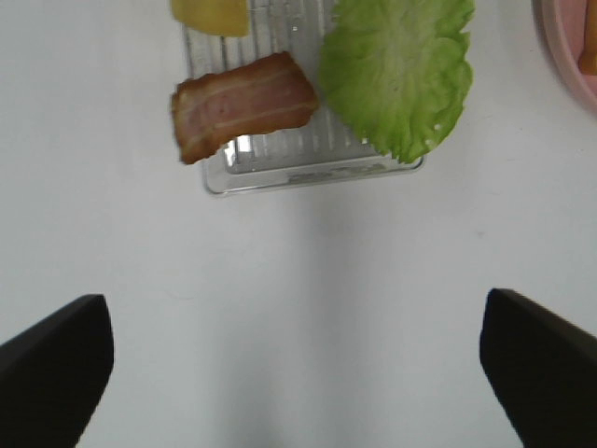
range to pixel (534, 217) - 326 mm.
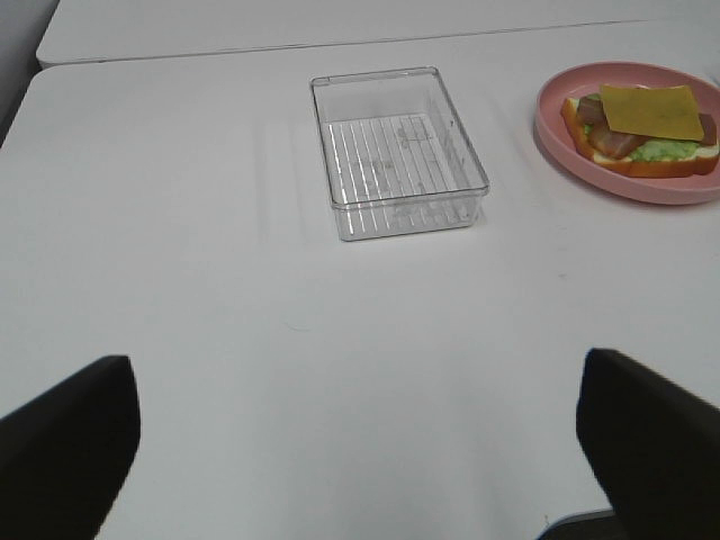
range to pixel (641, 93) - 557 mm.
